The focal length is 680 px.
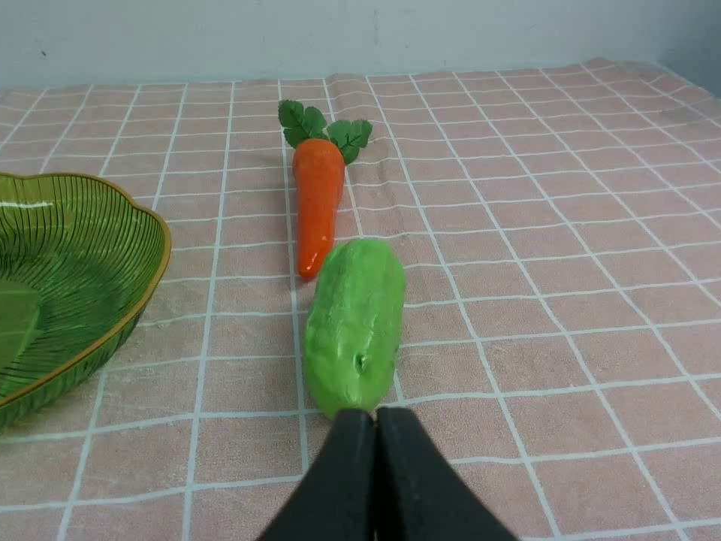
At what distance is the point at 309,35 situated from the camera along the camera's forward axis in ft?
2.362

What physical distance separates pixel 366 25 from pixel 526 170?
0.274 m

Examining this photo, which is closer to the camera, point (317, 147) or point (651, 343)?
point (651, 343)

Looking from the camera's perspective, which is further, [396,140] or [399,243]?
[396,140]

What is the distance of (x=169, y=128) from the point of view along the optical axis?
63.0 cm

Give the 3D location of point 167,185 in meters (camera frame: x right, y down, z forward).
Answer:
(-0.150, -0.066, 0.531)

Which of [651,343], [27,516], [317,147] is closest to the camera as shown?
[27,516]

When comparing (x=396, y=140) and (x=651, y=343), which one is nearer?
(x=651, y=343)

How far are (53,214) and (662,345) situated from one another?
0.370 m

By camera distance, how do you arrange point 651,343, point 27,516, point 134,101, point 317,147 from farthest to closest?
point 134,101, point 317,147, point 651,343, point 27,516

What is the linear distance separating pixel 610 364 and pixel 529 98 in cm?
41.4

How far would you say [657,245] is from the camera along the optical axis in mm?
457

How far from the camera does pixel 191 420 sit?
0.317 meters

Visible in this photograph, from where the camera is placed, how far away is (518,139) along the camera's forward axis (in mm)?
612

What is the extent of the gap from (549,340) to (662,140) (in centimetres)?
32.6

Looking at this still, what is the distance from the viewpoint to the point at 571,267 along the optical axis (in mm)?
433

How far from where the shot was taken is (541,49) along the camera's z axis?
0.766 m

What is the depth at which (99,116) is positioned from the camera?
0.659m

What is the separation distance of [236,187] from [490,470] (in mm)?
318

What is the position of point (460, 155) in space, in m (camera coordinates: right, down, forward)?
(0.085, -0.097, 0.582)

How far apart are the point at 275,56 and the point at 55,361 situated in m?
0.471

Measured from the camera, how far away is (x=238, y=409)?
1.057ft

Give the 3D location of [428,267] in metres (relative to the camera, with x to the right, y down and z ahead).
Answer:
(0.043, -0.002, 0.432)
